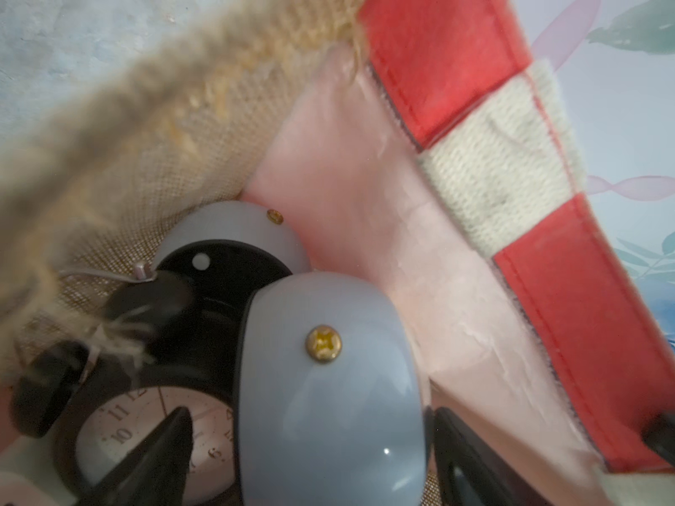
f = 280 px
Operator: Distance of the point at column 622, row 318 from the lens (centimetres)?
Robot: 9.8 cm.
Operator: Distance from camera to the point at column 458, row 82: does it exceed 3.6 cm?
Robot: Yes.
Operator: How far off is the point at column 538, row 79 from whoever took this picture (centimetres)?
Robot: 7.4 cm.
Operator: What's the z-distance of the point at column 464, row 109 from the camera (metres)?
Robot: 0.078 m.
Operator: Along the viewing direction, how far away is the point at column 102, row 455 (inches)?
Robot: 4.3 in.
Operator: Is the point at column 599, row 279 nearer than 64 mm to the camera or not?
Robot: No.
